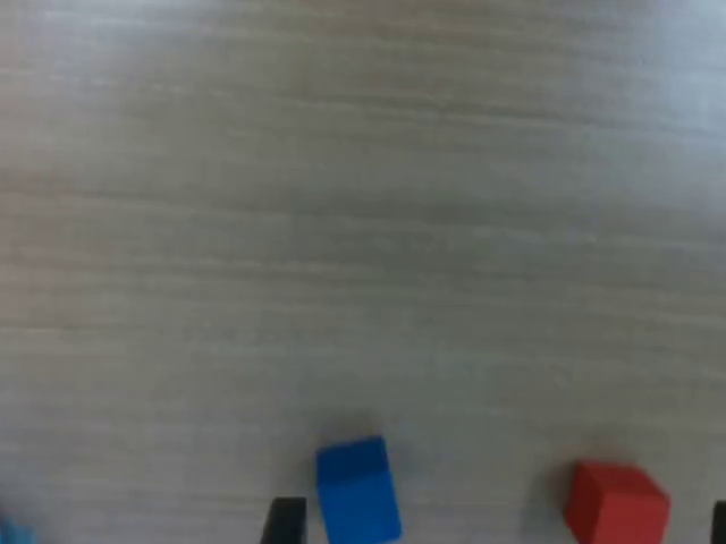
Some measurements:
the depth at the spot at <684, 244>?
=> Approximately 251 millimeters.
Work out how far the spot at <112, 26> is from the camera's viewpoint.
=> Approximately 219 millimeters.
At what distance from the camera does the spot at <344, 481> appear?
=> Approximately 232 millimeters.
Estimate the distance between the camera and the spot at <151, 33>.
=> Approximately 221 millimeters.
